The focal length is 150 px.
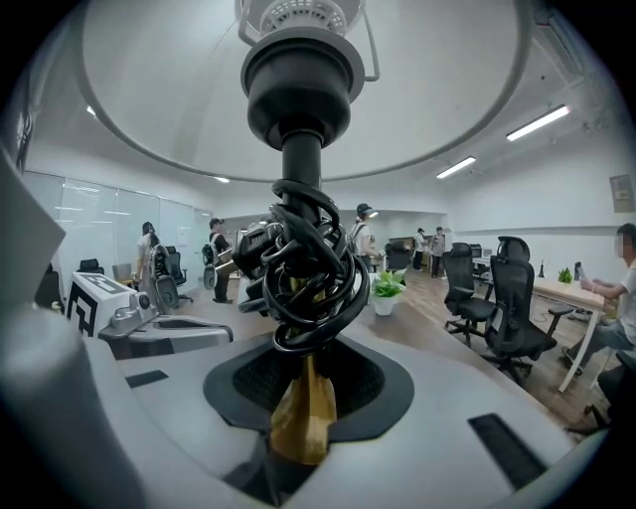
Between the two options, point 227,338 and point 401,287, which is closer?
point 227,338

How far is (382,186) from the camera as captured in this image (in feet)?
12.943

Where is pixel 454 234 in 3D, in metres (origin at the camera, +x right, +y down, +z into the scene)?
(4.186, -0.599, 3.638)

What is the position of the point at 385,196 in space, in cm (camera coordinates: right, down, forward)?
(194.7, -165.7, 397.3)

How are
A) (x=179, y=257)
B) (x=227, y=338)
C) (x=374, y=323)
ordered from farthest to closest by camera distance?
(x=179, y=257) → (x=374, y=323) → (x=227, y=338)

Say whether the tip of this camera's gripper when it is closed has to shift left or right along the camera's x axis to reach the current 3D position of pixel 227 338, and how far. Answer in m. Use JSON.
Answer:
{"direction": "left", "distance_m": 0.085}

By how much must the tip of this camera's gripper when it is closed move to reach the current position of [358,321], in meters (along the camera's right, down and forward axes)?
(0.191, 0.255, 0.528)

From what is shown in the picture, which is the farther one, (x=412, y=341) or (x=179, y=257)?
(x=179, y=257)

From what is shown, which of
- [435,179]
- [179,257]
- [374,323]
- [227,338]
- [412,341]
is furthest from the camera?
[435,179]

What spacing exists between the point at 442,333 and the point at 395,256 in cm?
191.1

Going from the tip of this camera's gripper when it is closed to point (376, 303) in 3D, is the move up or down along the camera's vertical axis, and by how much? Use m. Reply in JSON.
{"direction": "down", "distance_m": 0.190}

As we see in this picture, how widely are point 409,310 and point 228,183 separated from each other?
5.161 m

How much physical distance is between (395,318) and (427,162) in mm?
4483

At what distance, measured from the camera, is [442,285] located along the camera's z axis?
3.151 meters

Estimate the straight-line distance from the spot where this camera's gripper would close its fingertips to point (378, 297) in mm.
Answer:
645

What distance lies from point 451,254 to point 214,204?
18.519 feet

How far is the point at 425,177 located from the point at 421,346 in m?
4.994

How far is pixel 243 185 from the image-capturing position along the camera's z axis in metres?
3.952

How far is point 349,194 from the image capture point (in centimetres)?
400.3

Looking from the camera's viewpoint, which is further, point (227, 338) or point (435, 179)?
point (435, 179)

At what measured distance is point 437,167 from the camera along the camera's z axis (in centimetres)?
302.3

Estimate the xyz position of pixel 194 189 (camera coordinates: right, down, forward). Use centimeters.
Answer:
(-336.1, -175.6, 323.9)

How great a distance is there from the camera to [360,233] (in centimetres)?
202.4

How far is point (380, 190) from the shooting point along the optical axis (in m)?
3.961

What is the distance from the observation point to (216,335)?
121 mm

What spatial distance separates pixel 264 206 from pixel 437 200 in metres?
5.273

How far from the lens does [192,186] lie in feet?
10.311
